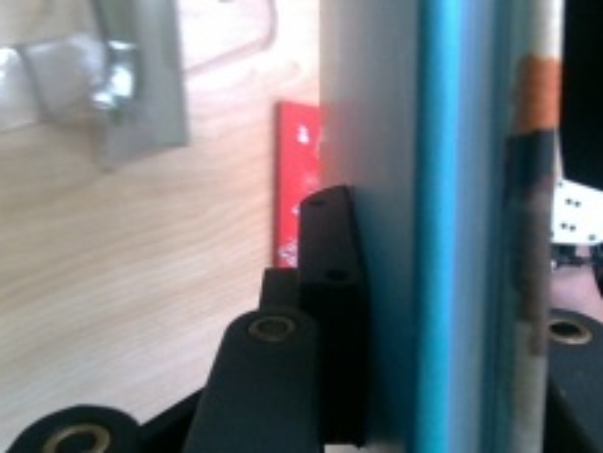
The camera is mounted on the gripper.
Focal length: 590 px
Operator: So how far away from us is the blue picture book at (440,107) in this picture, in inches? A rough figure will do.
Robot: 2 in, roughly.
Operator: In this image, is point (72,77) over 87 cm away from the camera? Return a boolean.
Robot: False
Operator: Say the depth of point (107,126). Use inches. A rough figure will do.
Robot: It's about 15 in away.
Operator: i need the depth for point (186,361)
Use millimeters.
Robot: Somewhere near 427 mm.
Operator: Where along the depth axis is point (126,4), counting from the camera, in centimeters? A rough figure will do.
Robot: About 27 cm.
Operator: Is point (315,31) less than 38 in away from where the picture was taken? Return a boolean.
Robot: True
